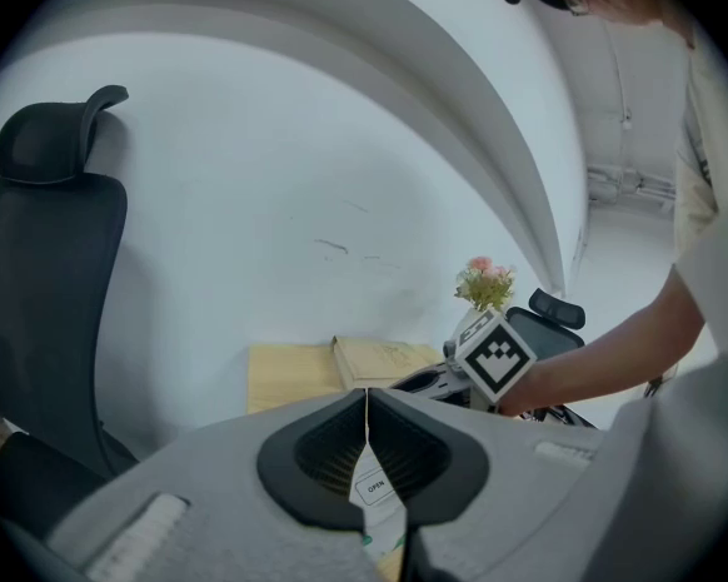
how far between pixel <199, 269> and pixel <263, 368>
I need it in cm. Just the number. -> 22.7
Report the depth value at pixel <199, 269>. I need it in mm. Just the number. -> 297
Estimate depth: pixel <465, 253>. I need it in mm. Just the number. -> 631
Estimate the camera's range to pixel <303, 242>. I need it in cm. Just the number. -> 37.5
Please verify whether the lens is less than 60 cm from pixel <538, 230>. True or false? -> False
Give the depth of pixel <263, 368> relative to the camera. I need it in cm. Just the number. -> 32.9
